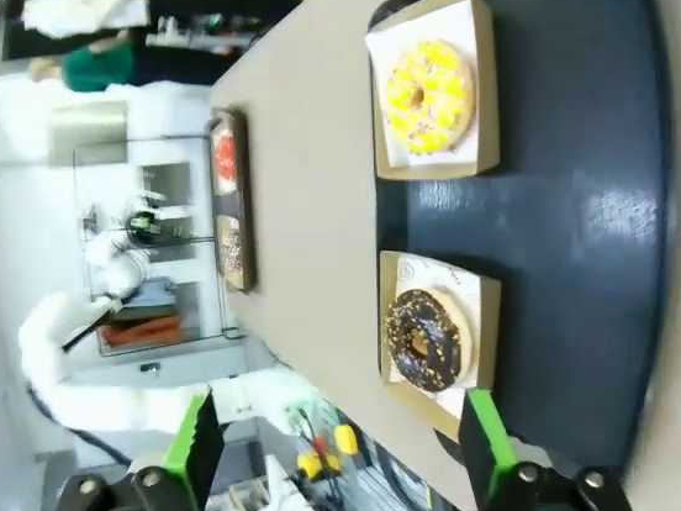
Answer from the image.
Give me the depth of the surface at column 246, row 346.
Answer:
about 436.5 cm
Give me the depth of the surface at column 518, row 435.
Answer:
about 32.1 cm
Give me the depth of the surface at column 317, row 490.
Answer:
about 100.7 cm
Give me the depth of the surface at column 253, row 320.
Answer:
about 94.7 cm
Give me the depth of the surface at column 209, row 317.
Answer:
about 427.8 cm
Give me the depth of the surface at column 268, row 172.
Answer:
about 76.3 cm
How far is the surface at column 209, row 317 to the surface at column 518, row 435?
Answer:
about 423.9 cm
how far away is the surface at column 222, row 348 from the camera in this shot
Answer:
about 433.5 cm
